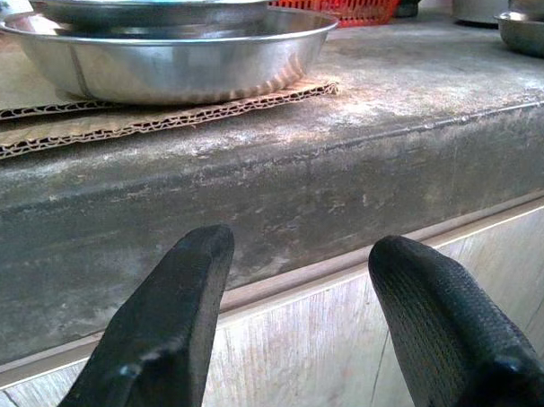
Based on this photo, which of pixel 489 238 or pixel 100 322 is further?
pixel 489 238

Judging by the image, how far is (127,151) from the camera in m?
0.151

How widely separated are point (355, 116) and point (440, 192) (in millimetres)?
72

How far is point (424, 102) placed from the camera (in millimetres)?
207

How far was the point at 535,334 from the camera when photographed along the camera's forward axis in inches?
17.59

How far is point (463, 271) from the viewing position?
75 mm

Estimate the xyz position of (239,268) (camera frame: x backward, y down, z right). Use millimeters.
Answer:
(-179, 32, -16)

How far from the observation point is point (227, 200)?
0.155 meters

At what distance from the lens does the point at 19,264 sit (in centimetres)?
13.4

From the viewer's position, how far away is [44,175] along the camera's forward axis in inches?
5.39

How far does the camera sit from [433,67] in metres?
0.280

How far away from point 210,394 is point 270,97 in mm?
172

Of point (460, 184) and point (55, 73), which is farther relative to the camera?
point (460, 184)

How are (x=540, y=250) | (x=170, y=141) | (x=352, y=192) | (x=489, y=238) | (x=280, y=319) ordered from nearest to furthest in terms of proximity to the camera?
(x=170, y=141), (x=352, y=192), (x=280, y=319), (x=489, y=238), (x=540, y=250)

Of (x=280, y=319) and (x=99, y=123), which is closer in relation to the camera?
(x=99, y=123)

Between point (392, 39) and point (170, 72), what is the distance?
310 millimetres

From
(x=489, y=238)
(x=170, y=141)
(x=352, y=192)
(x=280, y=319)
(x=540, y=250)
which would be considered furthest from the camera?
(x=540, y=250)

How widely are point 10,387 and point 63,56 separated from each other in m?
0.144

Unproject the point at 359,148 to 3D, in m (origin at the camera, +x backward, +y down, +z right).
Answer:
(-0.171, -0.026, 0.041)

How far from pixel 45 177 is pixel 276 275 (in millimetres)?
114

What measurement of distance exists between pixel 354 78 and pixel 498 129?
9.6cm

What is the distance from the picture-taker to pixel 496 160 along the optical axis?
0.219 meters

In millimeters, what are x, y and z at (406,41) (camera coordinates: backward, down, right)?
(-375, -167, 139)
